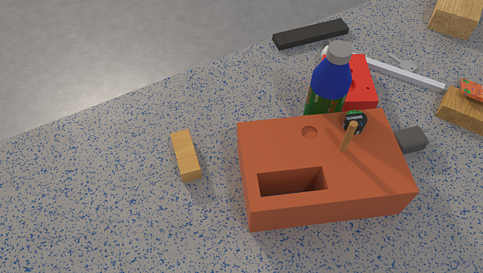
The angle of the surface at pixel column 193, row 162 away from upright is 90 deg.
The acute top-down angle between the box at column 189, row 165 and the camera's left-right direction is 72 deg.
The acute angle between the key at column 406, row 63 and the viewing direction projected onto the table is 39 deg.
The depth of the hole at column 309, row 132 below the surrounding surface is 0.004 m.
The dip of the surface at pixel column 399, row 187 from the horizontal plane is 0 deg.
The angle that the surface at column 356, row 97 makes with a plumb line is 90 deg.
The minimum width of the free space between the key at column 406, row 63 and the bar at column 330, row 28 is 0.085 m.
